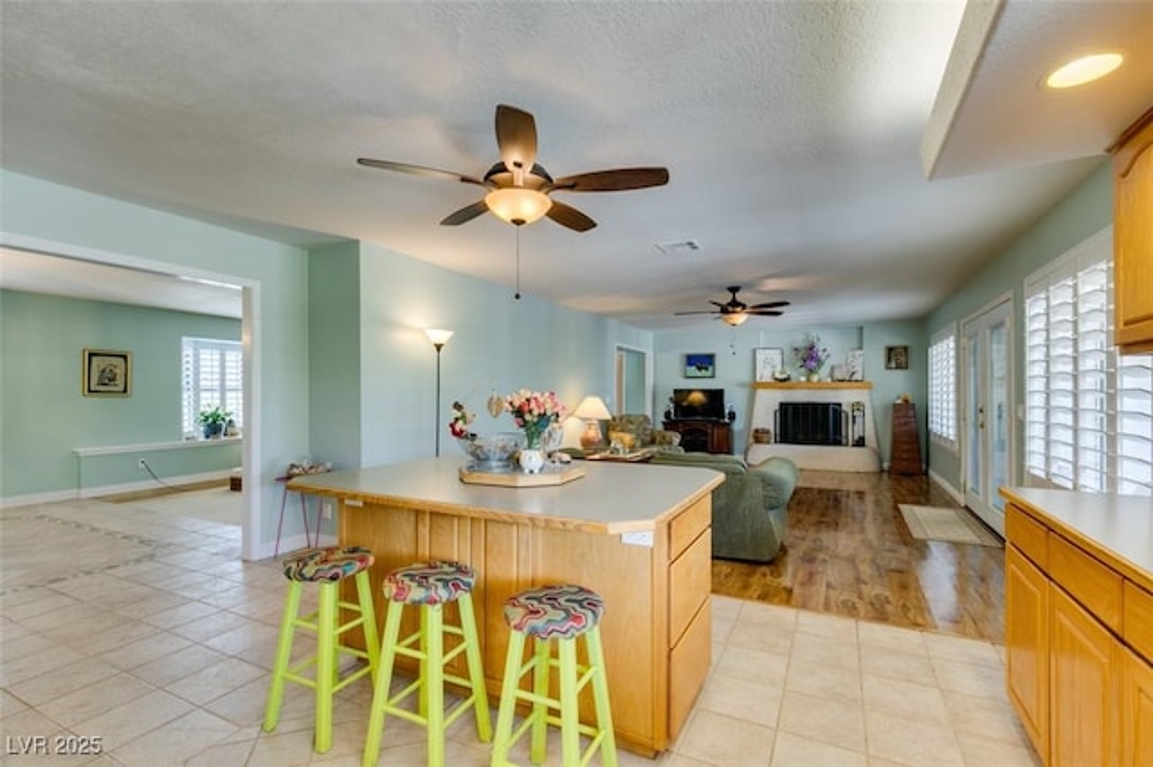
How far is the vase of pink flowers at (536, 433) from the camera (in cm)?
242.8
